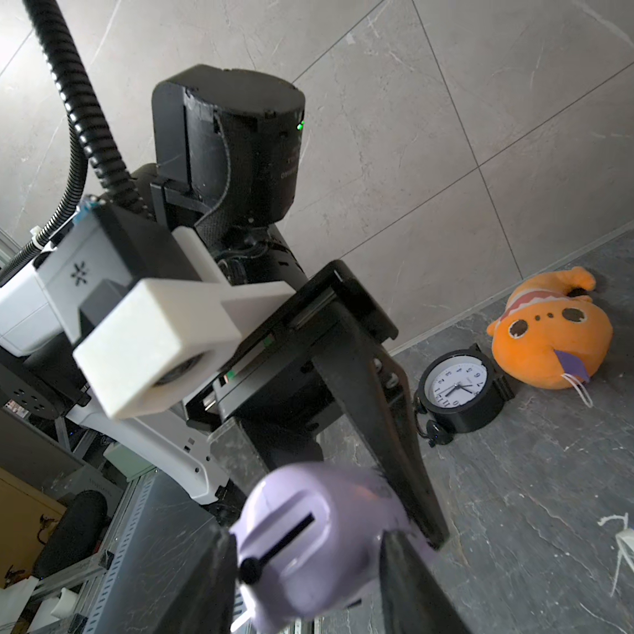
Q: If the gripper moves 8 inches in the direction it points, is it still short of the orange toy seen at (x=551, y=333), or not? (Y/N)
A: Y.
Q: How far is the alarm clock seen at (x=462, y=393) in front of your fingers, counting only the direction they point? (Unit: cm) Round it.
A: It's 34 centimeters.
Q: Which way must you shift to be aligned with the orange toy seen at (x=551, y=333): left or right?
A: Pretty sure it's right.
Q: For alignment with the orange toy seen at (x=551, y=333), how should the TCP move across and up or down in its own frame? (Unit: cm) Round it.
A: Move the gripper 25 centimeters right and 9 centimeters down.
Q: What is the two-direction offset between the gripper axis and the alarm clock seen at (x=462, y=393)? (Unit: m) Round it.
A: Go 0.19 meters right and 0.20 meters down.
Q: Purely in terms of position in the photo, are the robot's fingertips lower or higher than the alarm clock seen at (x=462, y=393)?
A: The robot's fingertips are lower in the photo.
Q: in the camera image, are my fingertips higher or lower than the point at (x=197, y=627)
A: The fingertips are higher in the camera image.
